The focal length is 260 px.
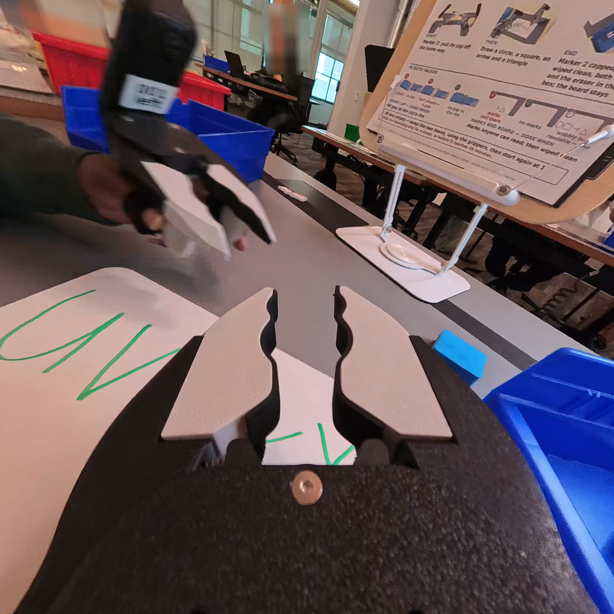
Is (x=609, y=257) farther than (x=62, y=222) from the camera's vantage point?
Yes

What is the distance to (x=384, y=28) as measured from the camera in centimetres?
405.4

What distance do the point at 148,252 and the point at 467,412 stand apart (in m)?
0.330

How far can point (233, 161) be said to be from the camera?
466 mm

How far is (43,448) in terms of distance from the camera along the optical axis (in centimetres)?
14.1

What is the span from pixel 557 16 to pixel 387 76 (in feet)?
0.636

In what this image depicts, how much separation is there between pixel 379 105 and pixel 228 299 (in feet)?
1.259

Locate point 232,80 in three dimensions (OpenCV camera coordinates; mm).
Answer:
(-792, -2401, 2733)

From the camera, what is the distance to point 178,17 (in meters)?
0.172

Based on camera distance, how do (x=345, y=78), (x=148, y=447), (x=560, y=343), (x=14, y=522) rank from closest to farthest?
(x=148, y=447)
(x=14, y=522)
(x=560, y=343)
(x=345, y=78)

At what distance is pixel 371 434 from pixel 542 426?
9.16 inches

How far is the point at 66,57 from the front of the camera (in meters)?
0.555

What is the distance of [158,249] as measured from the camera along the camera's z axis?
0.303 meters

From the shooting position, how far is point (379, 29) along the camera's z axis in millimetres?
4005

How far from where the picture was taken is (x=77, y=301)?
219mm

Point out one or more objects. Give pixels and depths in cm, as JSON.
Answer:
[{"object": "white rounded whiteboard", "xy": [49, 432], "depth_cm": 14.7}]

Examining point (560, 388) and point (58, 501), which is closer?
point (58, 501)

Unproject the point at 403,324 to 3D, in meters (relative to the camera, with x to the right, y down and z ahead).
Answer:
(0.121, 0.022, 0.322)
